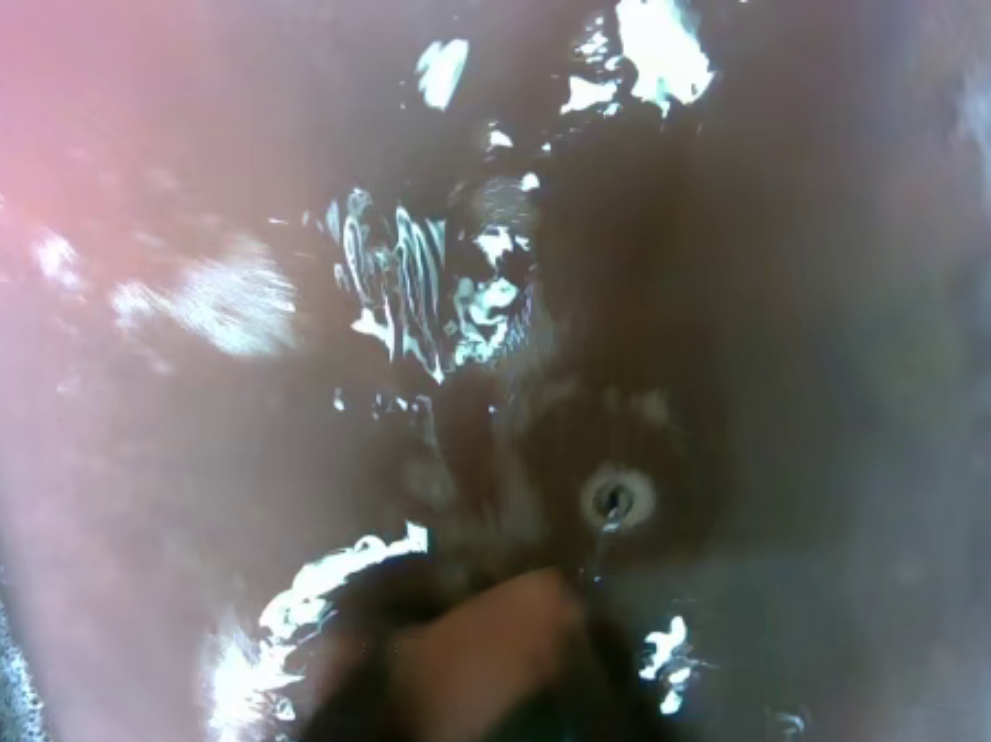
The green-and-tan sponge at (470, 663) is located 0.1in from the end effector's fingertips.
